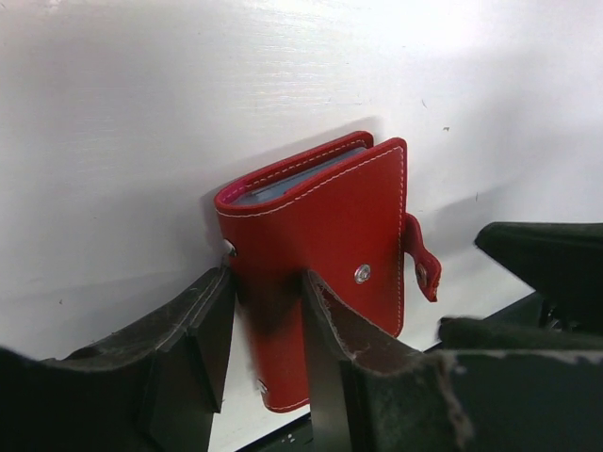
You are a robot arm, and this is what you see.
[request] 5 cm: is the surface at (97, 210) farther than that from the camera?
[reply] yep
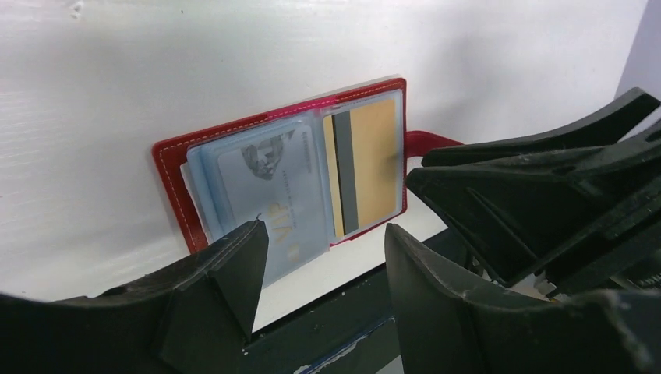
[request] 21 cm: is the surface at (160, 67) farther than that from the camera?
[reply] nope
